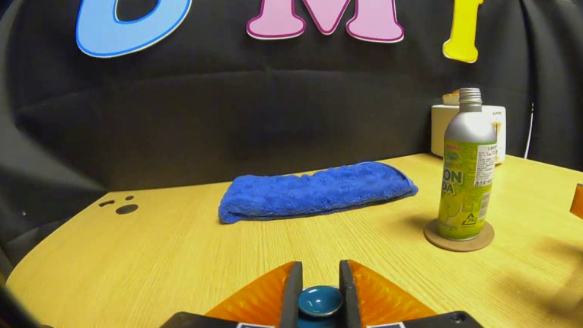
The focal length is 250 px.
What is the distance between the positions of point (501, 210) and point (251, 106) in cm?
50.8

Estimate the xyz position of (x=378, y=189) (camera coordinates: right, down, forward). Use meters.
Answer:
(0.146, 0.051, 0.391)

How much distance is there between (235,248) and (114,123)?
41.6 centimetres

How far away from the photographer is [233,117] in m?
0.499

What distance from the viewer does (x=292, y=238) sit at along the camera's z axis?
319 millimetres

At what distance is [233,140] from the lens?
1.718ft

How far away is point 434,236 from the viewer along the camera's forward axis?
9.68 inches

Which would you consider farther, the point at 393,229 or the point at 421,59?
the point at 421,59

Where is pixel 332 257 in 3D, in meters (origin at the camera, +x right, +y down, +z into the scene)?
(0.045, 0.124, 0.261)

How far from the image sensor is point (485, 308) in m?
0.117

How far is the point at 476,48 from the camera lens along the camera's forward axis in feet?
1.504

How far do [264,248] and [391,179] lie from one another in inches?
10.27

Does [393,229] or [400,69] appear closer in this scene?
[393,229]

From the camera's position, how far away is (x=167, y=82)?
0.428m

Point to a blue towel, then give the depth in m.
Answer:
[315,192], 0.416 m

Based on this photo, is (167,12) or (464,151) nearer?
(464,151)

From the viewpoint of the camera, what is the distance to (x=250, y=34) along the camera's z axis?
418 mm

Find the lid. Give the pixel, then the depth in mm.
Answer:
(320,301), 108 mm

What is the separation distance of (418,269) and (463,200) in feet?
0.306
